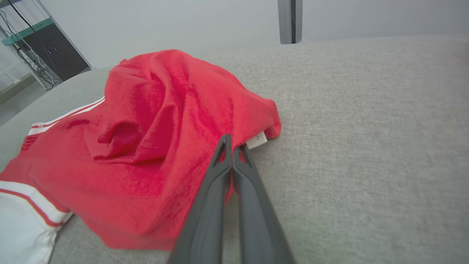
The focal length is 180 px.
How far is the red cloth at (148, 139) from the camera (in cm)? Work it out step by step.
True span: about 14.8 cm
Opposite edges: (77, 215), (218, 66)
Span in pixels = sqrt((218 - 77)^2 + (215 - 66)^2) = 205 px
Distance from the camera = focal length * true span / span in pixels = 180 * 14.8 / 205 = 13.0 cm
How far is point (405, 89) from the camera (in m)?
0.152
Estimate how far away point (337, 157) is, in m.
0.123
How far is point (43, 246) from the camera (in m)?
0.127
